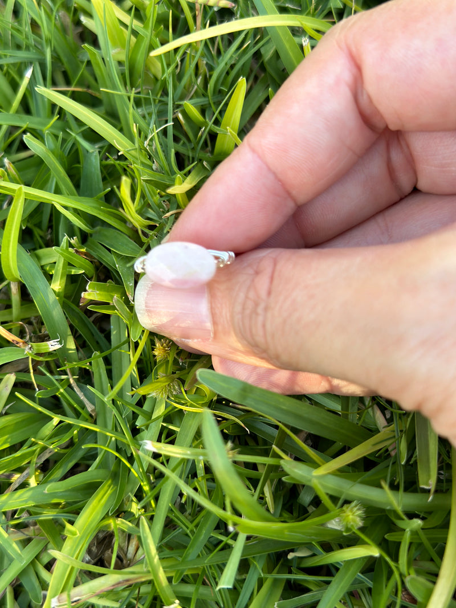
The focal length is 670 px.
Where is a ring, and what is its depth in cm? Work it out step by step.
Location: (182, 264)
Endpoints: (134, 266), (234, 259)
Apparent size = √((234 − 134)² + (266 − 259)²) = 100 px
True size ≈ 2.0 cm
Distance from the camera = focal length × true size ÷ apparent size = 670 × 2.0 ÷ 100 = 13.4 cm
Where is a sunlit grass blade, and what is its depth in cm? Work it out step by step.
Location: (243, 27)
Endpoints: (149, 53), (326, 21)
Apparent size = √((326 − 149)² + (53 − 21)²) = 180 px
True size ≈ 4.1 cm
Distance from the camera = focal length × true size ÷ apparent size = 670 × 4.1 ÷ 180 = 15.3 cm
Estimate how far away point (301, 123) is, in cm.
14.4
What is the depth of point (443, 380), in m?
0.11
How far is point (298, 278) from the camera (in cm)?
12.5
